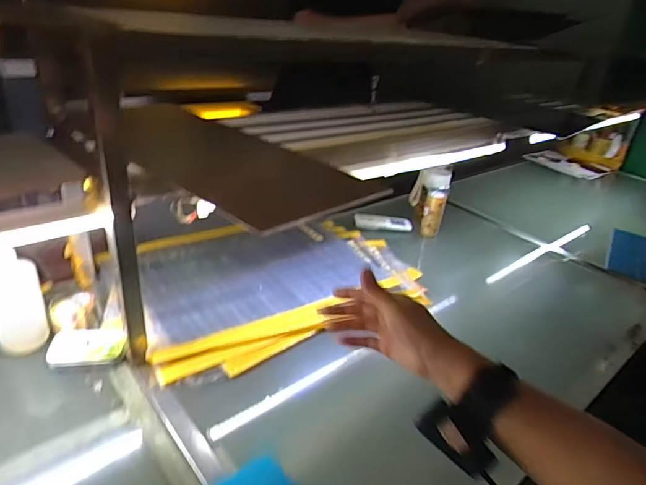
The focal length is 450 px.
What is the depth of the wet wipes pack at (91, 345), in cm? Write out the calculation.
Edge pixels: (47, 350), (126, 344)
Physical span ~ 13.0 cm
Span in the image = sqrt((126 - 47)**2 + (350 - 344)**2) = 79 px
Depth = focal length * physical span / span in the image = 450 * 13.0 / 79 = 74.1 cm
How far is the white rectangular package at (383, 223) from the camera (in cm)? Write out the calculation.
Edge pixels: (354, 220), (412, 226)
Physical span ~ 17.0 cm
Span in the image = sqrt((412 - 354)**2 + (226 - 220)**2) = 58 px
Depth = focal length * physical span / span in the image = 450 * 17.0 / 58 = 131.9 cm
